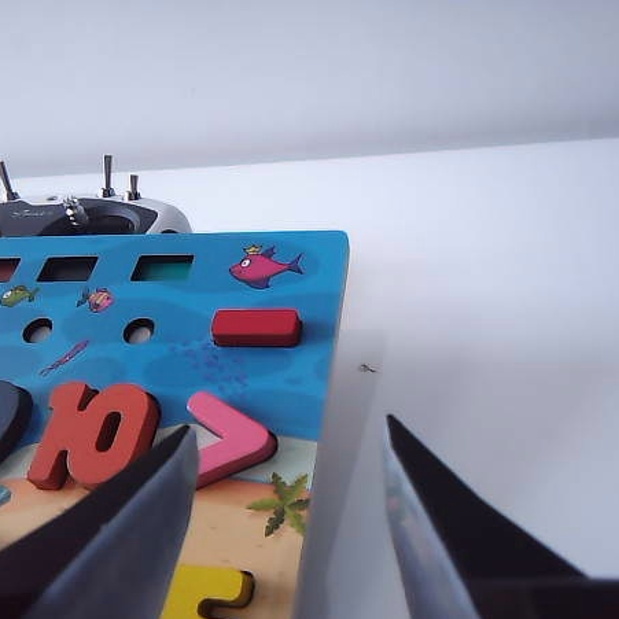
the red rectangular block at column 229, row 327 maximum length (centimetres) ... 3.3
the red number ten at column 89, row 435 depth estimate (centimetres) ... 21.0
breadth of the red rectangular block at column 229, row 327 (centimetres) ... 1.4
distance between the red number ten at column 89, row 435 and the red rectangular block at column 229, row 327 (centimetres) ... 6.0
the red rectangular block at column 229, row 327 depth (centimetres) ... 22.8
